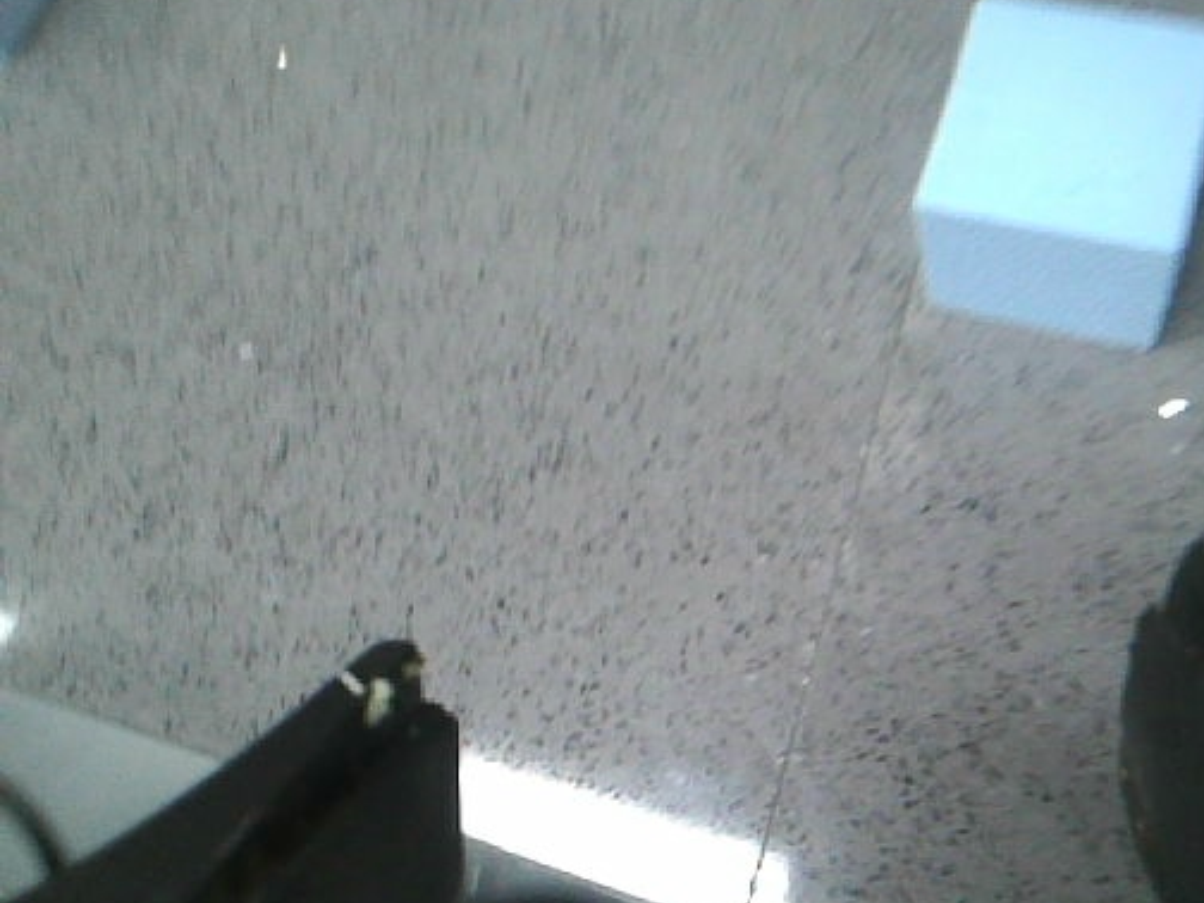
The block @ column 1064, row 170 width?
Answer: 6.1 centimeters
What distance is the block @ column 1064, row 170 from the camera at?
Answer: 27.4 centimeters
